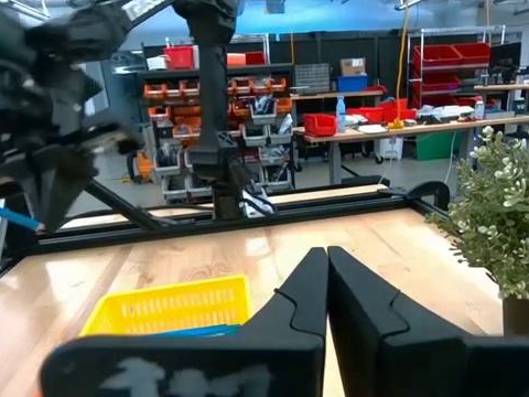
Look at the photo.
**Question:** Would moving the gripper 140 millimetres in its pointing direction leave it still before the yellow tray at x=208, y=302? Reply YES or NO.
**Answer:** YES

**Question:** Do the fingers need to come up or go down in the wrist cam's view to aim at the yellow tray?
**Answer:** down

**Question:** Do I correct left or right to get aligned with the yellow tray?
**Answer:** left

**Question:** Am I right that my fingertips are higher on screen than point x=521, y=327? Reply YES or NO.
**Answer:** YES

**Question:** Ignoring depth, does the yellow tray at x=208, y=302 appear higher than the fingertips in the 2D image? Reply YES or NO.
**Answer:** NO

